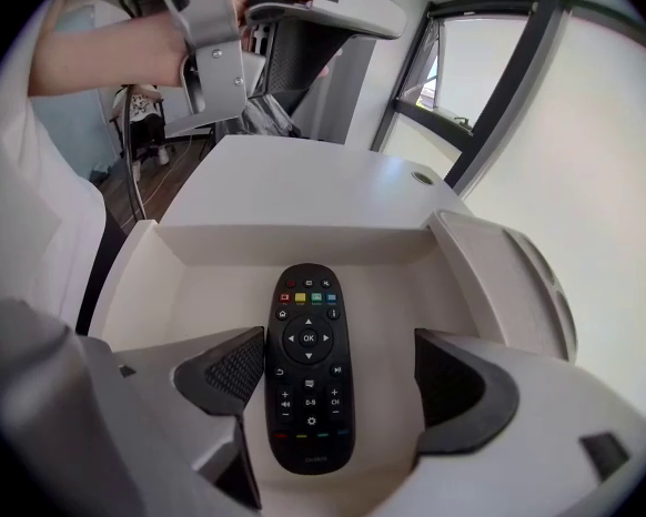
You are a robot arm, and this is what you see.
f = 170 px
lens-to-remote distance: 9.9 centimetres
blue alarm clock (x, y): not found
